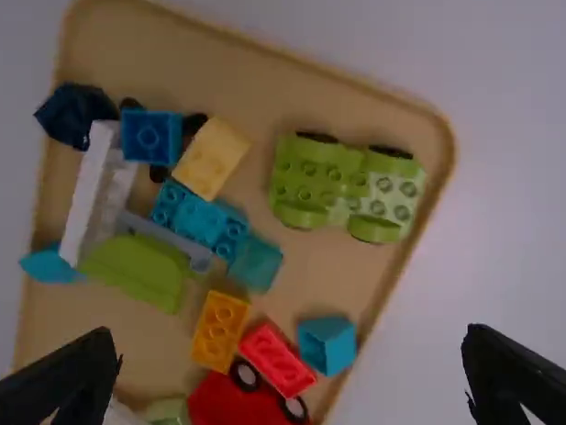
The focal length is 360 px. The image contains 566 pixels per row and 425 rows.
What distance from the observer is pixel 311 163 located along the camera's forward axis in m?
0.225

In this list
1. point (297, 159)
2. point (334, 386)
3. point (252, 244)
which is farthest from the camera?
point (334, 386)

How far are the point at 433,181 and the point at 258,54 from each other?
145 mm

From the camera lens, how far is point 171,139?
22.7 cm

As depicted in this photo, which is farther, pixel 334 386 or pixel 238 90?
pixel 334 386

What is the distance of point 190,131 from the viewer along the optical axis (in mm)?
245

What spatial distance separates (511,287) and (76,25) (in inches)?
14.10

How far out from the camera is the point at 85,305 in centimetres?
29.9

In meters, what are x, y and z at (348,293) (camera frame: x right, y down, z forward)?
(0.050, 0.062, 0.274)

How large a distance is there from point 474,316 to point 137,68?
1.005 ft

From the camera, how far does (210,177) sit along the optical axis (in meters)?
0.240

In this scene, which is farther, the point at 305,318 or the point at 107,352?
the point at 305,318

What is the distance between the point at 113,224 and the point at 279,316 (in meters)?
0.141

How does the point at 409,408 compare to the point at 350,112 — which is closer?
the point at 350,112

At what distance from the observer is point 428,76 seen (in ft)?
0.757

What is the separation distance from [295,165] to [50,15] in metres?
0.194

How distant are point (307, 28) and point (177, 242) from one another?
0.538 feet

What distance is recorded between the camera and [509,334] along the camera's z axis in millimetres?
274

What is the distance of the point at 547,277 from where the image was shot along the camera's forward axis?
0.850 ft

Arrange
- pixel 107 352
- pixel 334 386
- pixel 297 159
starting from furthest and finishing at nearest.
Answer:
pixel 334 386 → pixel 297 159 → pixel 107 352

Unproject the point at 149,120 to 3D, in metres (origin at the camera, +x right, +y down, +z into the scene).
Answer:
(-0.083, -0.058, 0.226)

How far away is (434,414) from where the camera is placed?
301 mm

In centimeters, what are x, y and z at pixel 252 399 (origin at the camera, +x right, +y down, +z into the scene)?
(-2.4, 14.7, 28.0)
